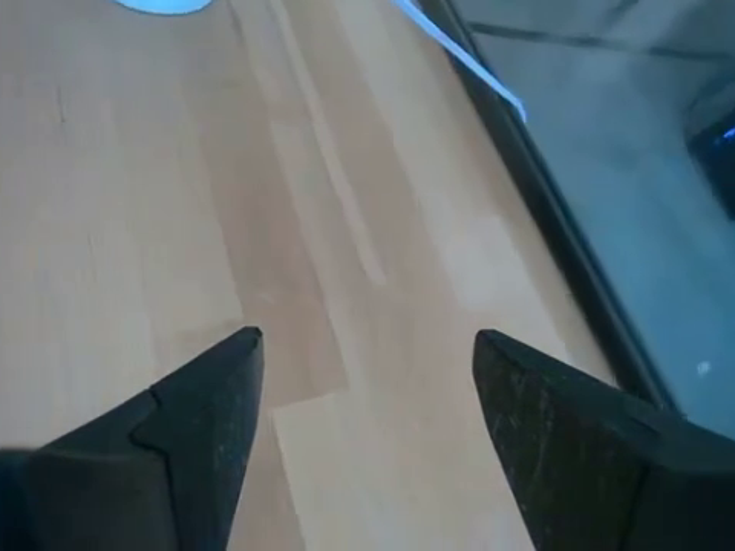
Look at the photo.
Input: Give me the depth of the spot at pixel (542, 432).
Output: 0.082 meters.
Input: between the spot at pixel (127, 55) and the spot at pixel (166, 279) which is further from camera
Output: The spot at pixel (127, 55).
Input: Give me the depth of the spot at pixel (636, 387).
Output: 0.353 meters.
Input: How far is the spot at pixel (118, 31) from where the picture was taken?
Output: 0.303 meters.
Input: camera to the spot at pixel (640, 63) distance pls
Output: 2.916 meters.
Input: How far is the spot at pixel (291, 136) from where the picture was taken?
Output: 0.327 meters.
